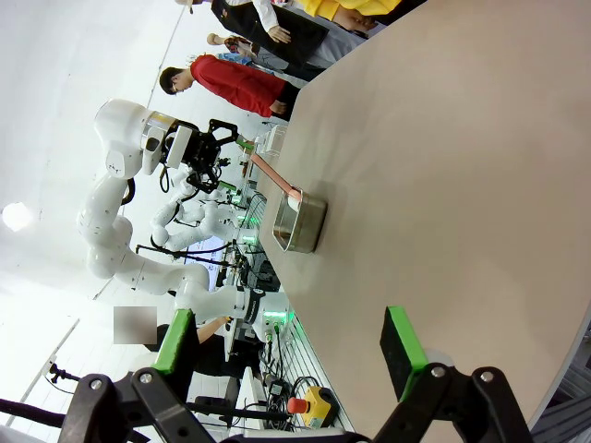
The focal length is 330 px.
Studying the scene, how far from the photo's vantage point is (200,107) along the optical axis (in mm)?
3942

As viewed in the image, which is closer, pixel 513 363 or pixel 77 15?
pixel 513 363

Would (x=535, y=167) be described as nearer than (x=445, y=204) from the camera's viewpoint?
Yes

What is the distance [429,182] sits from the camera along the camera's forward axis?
35.5 centimetres

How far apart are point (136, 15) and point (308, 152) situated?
4.27 meters

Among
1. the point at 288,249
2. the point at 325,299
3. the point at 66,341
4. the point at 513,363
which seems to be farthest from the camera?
the point at 66,341

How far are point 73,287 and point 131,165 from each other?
4.65 m

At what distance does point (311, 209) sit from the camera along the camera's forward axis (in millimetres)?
622

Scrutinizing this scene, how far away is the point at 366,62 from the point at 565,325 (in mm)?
610

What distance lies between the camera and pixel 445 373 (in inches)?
3.55

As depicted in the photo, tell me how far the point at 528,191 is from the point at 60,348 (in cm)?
417.9

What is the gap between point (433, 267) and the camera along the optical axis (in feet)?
1.04

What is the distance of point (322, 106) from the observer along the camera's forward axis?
0.84 meters

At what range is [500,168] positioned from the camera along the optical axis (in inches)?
10.09

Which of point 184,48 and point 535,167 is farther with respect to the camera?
point 184,48

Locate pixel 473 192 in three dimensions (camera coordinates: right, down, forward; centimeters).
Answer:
(16.6, -3.3, 28.5)

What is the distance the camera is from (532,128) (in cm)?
22.4

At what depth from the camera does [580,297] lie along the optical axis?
0.16m

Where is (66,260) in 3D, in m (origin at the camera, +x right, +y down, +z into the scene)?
(-3.368, 0.483, 4.008)

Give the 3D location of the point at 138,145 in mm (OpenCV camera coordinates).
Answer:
(-330, -169, 620)

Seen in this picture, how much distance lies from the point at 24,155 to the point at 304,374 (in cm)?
484.0

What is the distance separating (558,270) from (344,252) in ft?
1.18

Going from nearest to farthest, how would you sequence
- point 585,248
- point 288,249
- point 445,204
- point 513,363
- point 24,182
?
point 585,248, point 513,363, point 445,204, point 288,249, point 24,182
